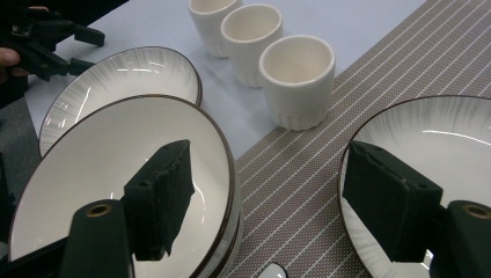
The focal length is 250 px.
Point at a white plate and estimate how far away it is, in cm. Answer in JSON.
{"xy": [145, 71], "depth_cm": 31.8}
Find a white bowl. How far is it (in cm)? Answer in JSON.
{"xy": [100, 153], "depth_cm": 17.9}
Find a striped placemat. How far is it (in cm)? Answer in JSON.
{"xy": [429, 60], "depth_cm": 26.9}
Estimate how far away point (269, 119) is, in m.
0.269
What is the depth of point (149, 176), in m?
0.071
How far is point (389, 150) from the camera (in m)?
0.216
